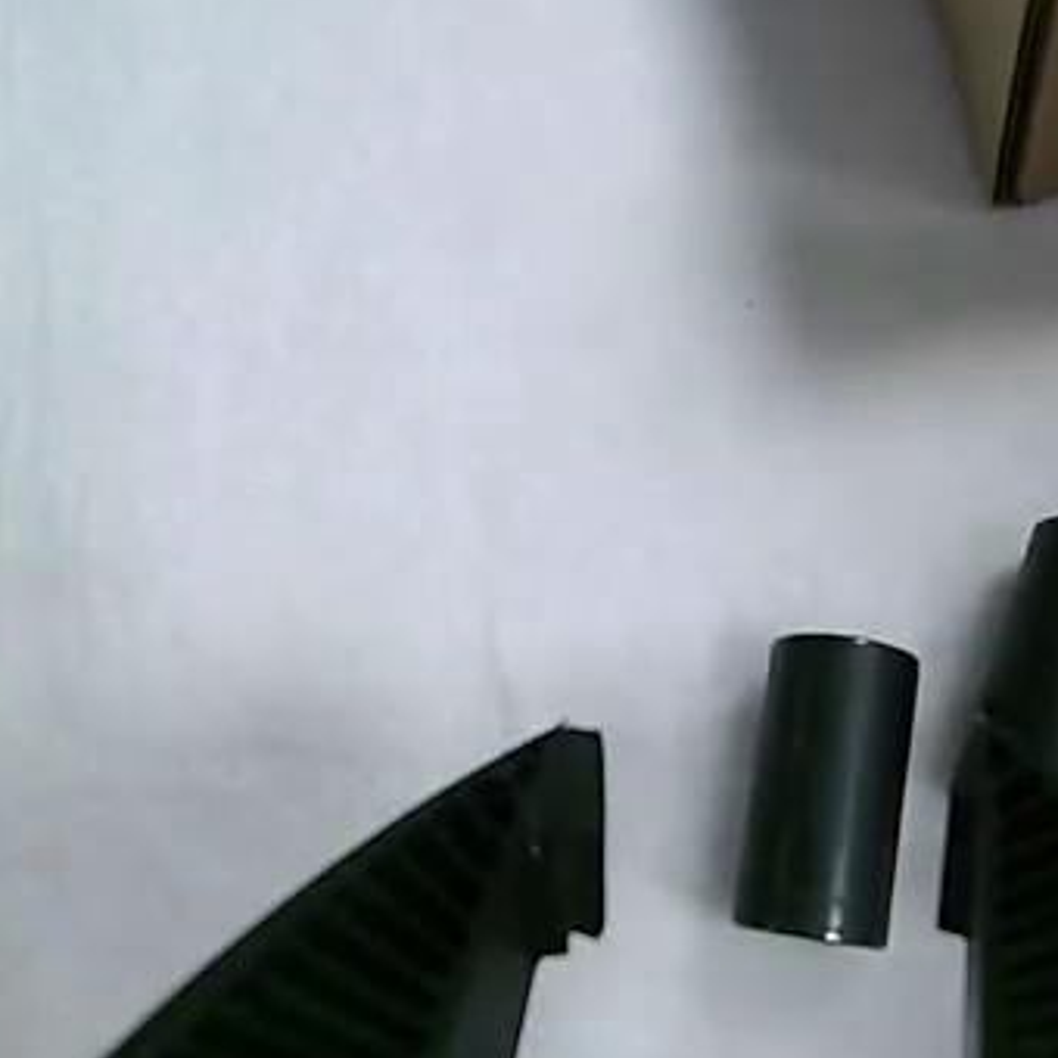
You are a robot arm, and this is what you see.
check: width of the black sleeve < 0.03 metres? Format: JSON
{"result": true}
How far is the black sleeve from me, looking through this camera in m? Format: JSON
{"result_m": 0.156}
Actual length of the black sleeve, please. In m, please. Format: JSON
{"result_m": 0.033}
